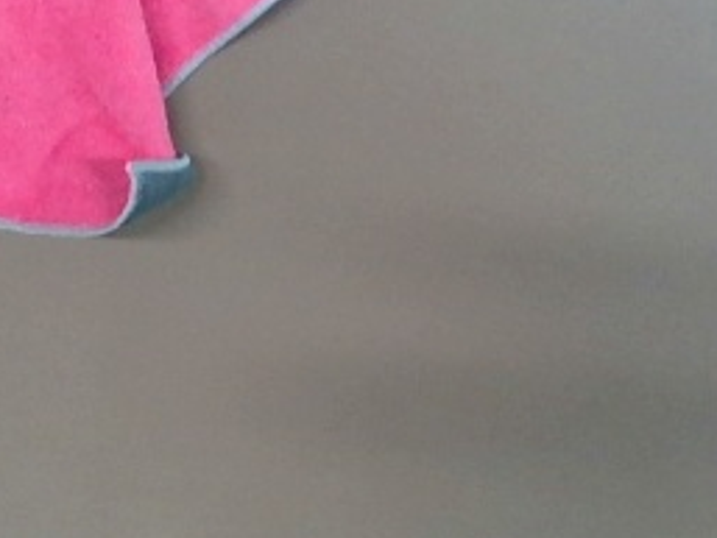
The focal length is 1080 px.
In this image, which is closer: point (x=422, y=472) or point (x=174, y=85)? point (x=174, y=85)
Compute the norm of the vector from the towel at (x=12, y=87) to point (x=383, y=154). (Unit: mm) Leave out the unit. 198
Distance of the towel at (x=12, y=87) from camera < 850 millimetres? Yes
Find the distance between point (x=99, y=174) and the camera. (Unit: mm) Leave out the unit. 545
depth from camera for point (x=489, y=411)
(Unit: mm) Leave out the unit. 628
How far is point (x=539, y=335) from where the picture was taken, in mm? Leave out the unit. 619
